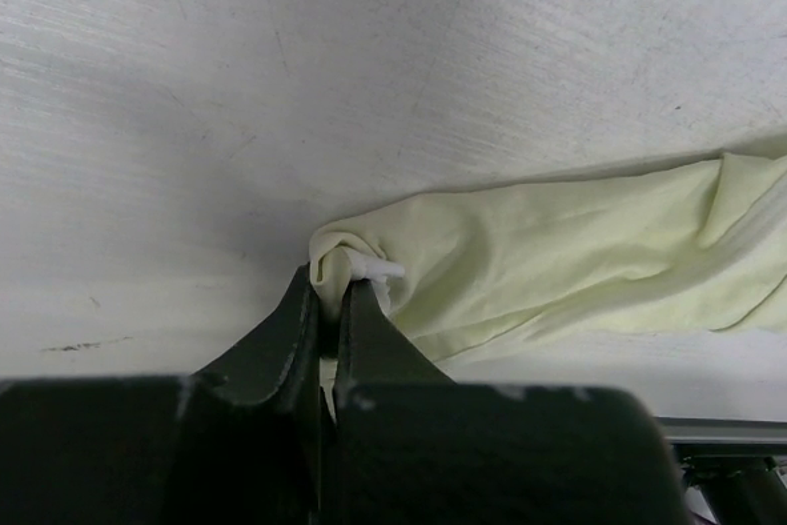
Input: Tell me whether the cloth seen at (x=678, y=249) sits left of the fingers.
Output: no
